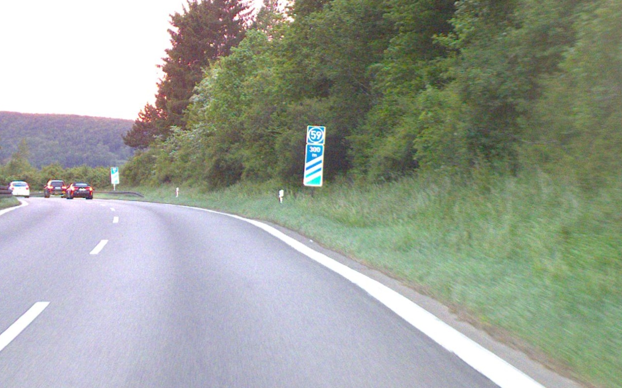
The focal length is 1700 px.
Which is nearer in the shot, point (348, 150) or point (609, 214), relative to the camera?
point (609, 214)

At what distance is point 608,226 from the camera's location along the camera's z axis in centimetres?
2232

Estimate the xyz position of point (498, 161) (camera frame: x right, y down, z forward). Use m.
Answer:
(3.82, -0.67, 34.81)

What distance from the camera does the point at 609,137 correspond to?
2962 centimetres

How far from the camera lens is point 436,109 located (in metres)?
48.6

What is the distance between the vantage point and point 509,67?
1467 inches

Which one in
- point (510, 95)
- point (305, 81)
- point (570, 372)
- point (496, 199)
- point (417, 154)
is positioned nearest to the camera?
point (570, 372)

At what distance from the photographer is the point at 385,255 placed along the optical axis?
26.6 m

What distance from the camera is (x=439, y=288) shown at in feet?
67.1

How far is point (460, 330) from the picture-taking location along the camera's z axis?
16078mm

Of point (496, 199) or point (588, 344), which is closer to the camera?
point (588, 344)

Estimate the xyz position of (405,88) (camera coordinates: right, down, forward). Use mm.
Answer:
(3217, -3558, 57877)

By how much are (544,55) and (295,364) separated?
79.8 ft

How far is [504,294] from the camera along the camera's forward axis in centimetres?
1769

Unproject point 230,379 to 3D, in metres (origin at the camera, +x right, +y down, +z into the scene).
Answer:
(-0.58, 1.34, 12.30)

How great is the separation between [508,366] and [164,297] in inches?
288

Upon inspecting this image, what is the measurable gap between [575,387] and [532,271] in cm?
849

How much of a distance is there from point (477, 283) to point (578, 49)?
17.7 meters

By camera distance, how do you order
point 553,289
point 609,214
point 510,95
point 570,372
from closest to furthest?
point 570,372 < point 553,289 < point 609,214 < point 510,95

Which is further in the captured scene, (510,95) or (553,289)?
(510,95)

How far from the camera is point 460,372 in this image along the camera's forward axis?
12.8m

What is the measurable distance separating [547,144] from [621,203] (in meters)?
10.7

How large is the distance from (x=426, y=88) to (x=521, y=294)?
1551 inches
